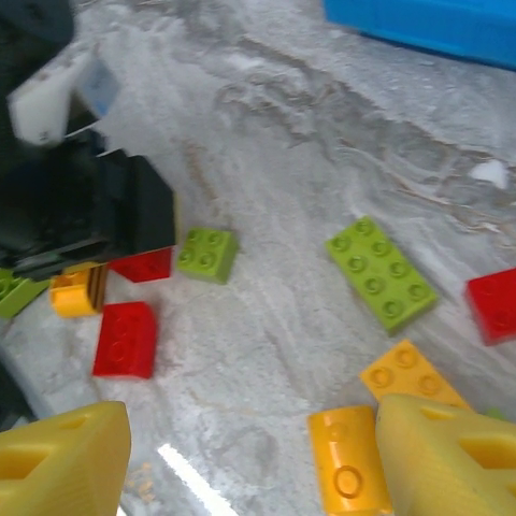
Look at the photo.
What lateral correction lines the TCP up with the red brick at (126, 339)? [metres]
=> Left: 0.078 m.
How much up or down, in tool terms, separates the jaws' aim from the orange brick at (345, 468)? [metres]
=> Down: 0.095 m.
Which way is the orange brick at (345, 468) from the fingertips, left or right, and how far? [metres]
=> Right: 0.044 m.
Check whether the orange square at (410, 373) lies right of the TCP. Reply YES or NO.
=> YES.
Is the red square at (512, 303) found on the right side of the jaws from the camera's view? Reply YES or NO.
=> YES.
If the hand keeps moving straight where it points, how far until the fingertips are level with the orange brick at (345, 468)? [metres]
=> About 0.061 m.
lateral delta fingertips to the green plate at (381, 271)
[metres]
=> Right: 0.073 m.
How far is the green plate at (381, 271) beyond where the jaws currently end, along the gripper axis? [metres]
=> About 0.138 m.
